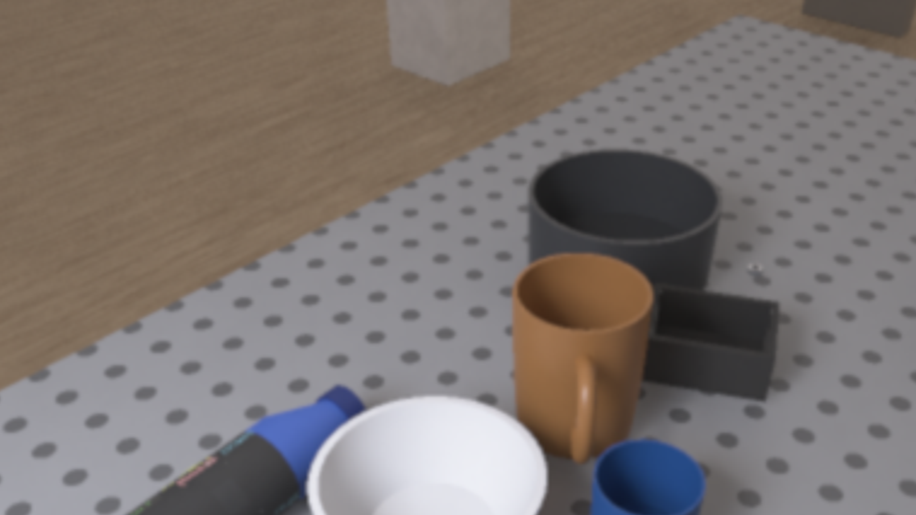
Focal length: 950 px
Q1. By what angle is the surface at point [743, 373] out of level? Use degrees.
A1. about 90°

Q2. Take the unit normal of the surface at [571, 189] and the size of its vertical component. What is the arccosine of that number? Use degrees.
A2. about 89°

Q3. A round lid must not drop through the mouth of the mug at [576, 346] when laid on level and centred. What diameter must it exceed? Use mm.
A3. about 72 millimetres

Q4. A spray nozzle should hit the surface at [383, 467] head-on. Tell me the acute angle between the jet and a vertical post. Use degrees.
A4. about 61°

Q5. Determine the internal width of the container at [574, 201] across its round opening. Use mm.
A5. about 131 millimetres

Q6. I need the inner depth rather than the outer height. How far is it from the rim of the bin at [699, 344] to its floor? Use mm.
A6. about 30 millimetres

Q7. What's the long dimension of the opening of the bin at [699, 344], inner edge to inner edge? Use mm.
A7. about 73 millimetres

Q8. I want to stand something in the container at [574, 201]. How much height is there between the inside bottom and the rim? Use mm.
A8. about 53 millimetres

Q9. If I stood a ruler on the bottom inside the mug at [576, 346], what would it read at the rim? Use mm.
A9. about 92 millimetres

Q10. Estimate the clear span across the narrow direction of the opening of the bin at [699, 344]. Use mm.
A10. about 52 millimetres

